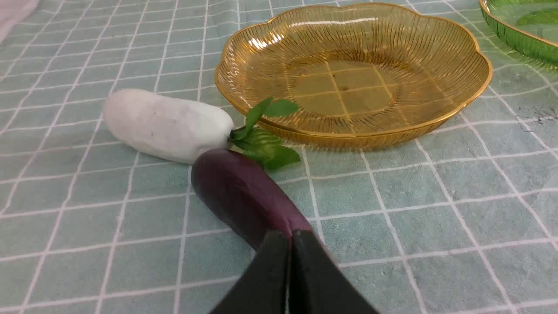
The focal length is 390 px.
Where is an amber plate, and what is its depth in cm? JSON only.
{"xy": [380, 68], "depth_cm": 42.0}
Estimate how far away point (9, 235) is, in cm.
28.9
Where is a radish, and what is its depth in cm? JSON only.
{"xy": [173, 127], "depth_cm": 29.6}
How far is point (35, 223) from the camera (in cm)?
29.6
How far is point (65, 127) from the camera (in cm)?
38.3
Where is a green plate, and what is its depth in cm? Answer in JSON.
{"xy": [522, 20], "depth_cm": 46.1}
